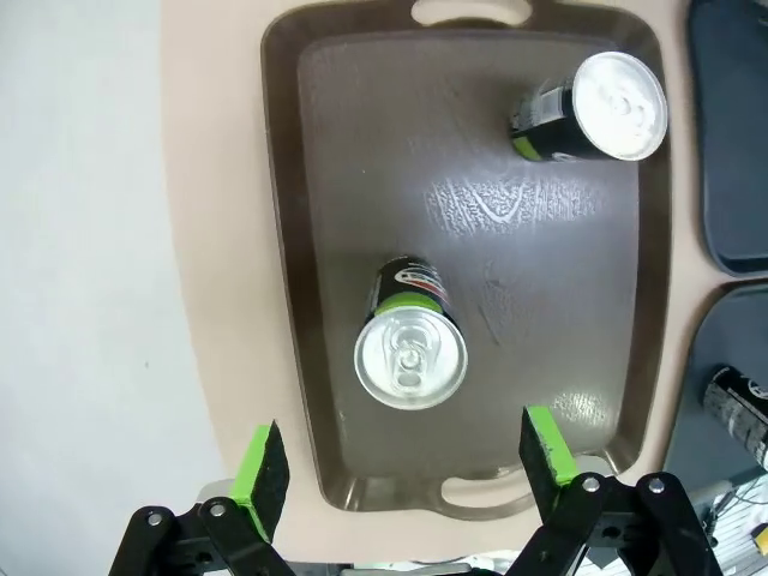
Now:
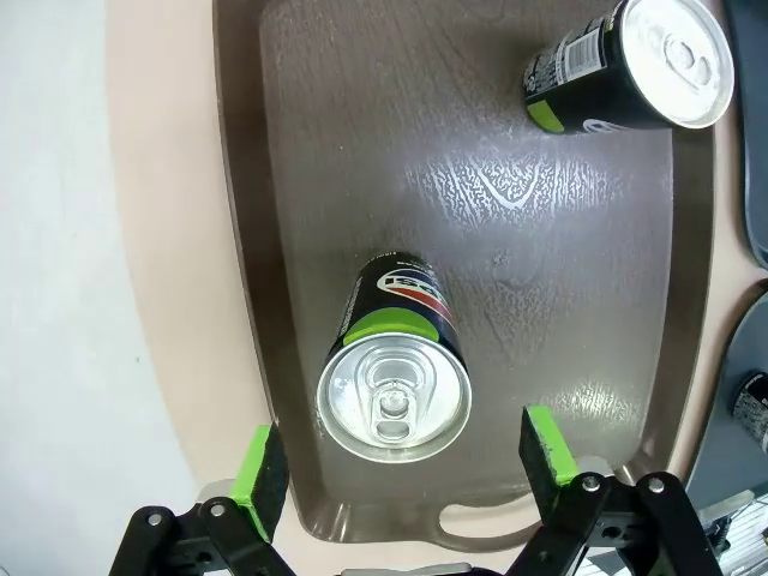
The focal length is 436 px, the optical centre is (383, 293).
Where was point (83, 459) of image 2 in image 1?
[116, 441]
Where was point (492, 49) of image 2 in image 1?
[486, 92]
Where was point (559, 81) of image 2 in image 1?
[534, 123]
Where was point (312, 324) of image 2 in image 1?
[336, 316]
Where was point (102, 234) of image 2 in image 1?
[154, 237]
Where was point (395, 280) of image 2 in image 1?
[408, 275]
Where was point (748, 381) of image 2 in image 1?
[715, 373]
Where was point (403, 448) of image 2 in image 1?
[417, 397]
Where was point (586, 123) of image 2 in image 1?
[555, 155]
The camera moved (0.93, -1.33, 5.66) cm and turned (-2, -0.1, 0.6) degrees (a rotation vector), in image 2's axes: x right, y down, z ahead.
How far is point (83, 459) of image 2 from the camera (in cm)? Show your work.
Match in image 1: (116, 441)
Lens distortion: too large to triangulate
Estimated depth ≈ 31.3 cm
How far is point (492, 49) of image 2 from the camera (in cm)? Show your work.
Match in image 1: (486, 92)
Lens distortion: too large to triangulate
Estimated depth ≈ 21.1 cm
